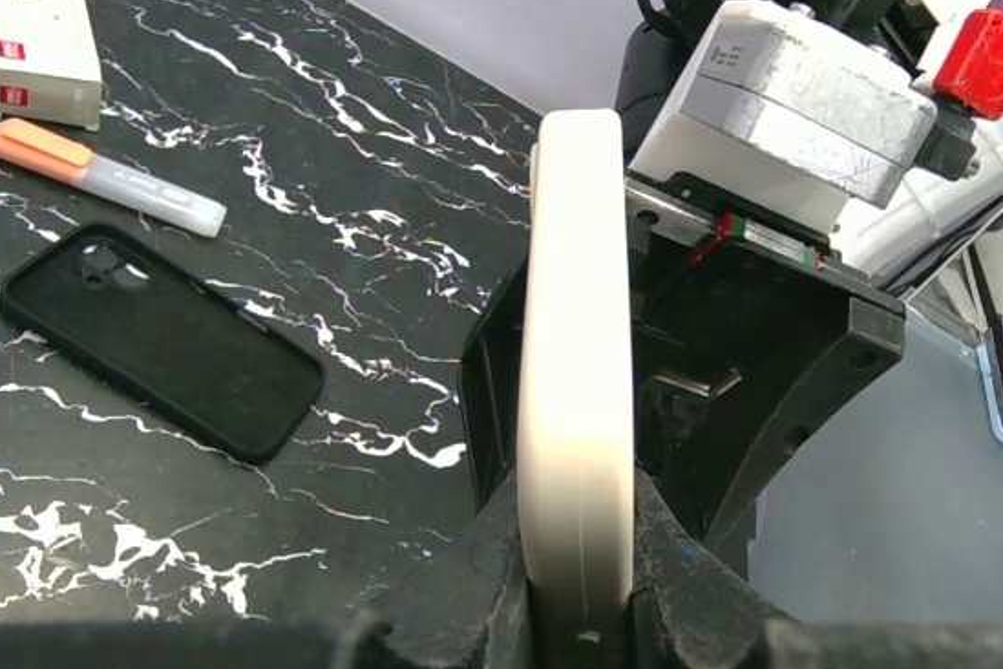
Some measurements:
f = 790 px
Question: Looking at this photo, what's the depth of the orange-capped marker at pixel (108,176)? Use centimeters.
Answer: 43.4 centimeters

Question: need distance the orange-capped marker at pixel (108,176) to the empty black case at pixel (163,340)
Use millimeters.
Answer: 104 millimeters

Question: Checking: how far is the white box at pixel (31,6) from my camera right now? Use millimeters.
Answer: 441 millimeters

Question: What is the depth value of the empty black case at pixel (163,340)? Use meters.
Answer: 0.413 meters

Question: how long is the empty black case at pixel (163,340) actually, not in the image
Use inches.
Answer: 6.1 inches

